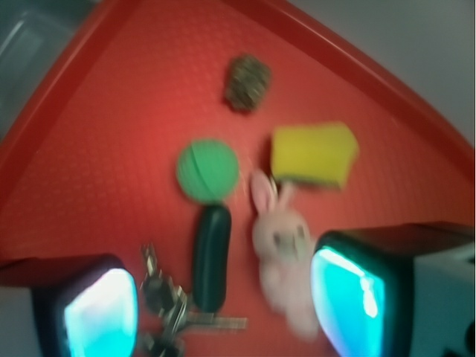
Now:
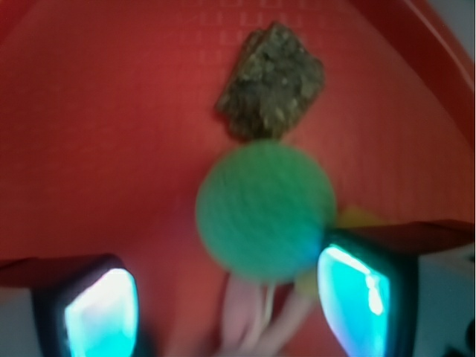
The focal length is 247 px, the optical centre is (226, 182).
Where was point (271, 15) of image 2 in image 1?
[238, 49]
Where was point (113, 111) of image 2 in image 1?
[168, 114]
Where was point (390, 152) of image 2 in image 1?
[315, 104]
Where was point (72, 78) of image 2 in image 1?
[139, 101]
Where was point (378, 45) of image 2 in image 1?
[295, 53]
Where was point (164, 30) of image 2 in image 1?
[185, 68]
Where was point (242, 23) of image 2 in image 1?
[224, 57]
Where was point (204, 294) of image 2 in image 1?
[241, 199]
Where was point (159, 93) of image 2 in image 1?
[191, 100]
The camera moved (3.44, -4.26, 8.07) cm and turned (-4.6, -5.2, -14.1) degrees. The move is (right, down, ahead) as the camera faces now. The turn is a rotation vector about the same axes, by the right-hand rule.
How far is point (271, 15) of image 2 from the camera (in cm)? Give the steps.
In image 1: (238, 49)
Lens distortion: too large to triangulate
Depth ≈ 9.5 cm
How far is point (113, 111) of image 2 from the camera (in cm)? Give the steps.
In image 1: (168, 114)
Lens distortion: small
Corrected for the turn = (168, 114) rotated by (4.6, 5.2, 14.1) degrees = (211, 84)
Shift in x = 211 - 113 = 98 px
Pixels from centre = 211 - 226 = -15 px
Depth = (focal length × move right - pixels from centre × move ahead) / shift = (247 × 3.44 - (-15) × 8.07) / 98 = (849.68 - (-121.05)) / 98 = 970.73 / 98 = 9.9 cm
